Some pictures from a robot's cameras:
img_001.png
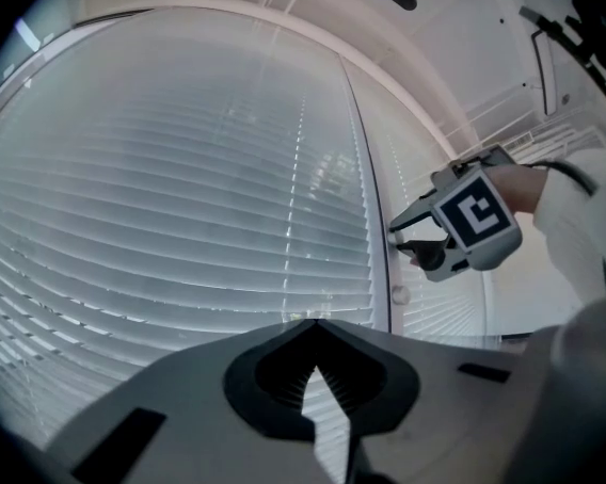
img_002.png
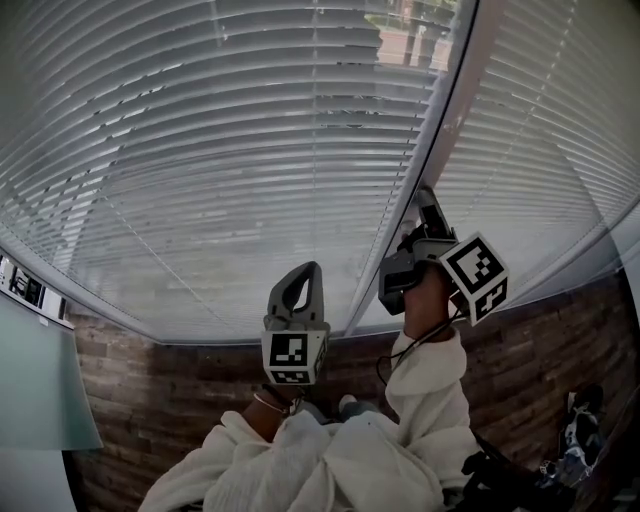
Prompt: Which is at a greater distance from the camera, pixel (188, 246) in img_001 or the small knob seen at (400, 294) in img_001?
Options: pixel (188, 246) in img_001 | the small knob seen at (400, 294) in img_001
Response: the small knob seen at (400, 294) in img_001

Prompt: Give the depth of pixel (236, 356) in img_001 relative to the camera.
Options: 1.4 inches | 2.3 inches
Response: 2.3 inches

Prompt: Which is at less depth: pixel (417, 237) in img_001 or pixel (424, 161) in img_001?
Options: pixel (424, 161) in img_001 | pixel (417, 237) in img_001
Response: pixel (417, 237) in img_001

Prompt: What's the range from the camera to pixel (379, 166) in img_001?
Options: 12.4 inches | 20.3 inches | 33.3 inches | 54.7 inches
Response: 12.4 inches

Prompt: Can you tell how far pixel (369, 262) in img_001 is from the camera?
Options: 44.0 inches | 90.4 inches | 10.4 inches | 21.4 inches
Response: 10.4 inches

